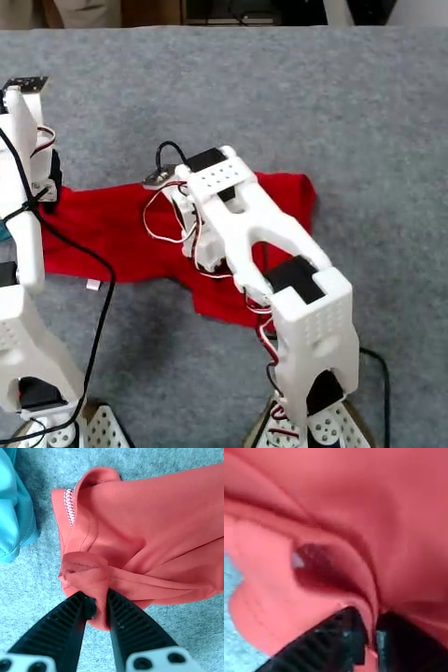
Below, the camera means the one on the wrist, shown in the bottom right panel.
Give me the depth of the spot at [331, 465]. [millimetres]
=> 98 mm.
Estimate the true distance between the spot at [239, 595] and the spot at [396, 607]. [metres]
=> That's roughly 0.051 m.
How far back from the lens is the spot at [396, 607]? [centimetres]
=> Looks like 12.5 cm.
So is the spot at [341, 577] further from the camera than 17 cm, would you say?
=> no
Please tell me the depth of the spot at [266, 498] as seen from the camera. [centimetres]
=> 10.8 cm, roughly.
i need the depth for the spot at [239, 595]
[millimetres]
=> Its depth is about 140 mm.
